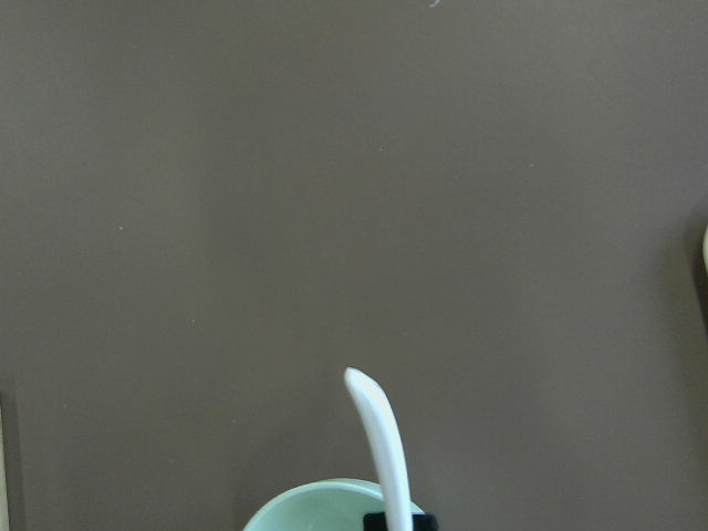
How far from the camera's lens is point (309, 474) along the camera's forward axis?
1.088ft

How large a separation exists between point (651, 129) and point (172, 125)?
12.64 inches

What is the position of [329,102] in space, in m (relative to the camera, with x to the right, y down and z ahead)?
(-0.018, -0.110, 0.348)

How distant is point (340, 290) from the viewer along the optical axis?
0.335 meters

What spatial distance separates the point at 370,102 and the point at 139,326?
0.232m

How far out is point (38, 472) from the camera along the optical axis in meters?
0.397

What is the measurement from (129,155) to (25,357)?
18.4cm

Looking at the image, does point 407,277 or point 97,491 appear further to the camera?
point 97,491

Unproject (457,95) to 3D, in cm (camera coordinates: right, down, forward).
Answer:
(6.4, -10.6, 32.2)

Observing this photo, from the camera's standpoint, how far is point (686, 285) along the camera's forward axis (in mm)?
276

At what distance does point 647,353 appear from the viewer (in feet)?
0.916

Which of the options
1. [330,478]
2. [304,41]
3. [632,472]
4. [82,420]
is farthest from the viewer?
[82,420]

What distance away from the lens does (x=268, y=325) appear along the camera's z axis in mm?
348

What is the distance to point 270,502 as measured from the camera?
0.923 ft

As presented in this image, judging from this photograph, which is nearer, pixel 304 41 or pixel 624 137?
pixel 624 137

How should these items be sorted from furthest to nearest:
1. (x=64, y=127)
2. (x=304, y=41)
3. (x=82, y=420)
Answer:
1. (x=64, y=127)
2. (x=82, y=420)
3. (x=304, y=41)

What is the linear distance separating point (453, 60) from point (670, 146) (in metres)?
0.137

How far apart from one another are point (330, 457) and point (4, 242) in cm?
32.6

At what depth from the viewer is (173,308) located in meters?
0.372

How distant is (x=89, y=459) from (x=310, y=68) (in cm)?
33.1

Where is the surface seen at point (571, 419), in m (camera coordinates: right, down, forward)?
(0.122, 0.088, 0.288)

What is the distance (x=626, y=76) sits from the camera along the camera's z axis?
0.294 meters

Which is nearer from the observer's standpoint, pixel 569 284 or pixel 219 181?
pixel 569 284
